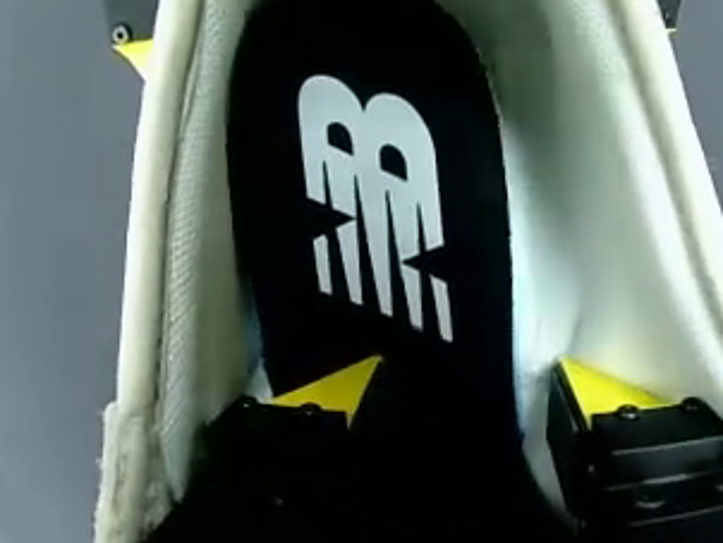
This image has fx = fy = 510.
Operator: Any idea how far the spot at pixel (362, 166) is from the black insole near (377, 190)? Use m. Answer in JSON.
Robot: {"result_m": 0.006}
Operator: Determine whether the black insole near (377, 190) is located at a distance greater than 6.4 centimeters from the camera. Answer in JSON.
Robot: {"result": true}
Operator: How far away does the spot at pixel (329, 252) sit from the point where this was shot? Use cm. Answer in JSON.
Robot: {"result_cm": 10.3}
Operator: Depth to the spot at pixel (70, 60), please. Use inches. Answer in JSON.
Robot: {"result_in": 5.8}
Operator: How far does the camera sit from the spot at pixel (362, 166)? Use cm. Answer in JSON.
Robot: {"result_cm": 9.8}
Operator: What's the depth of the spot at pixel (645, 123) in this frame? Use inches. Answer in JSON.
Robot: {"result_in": 2.1}
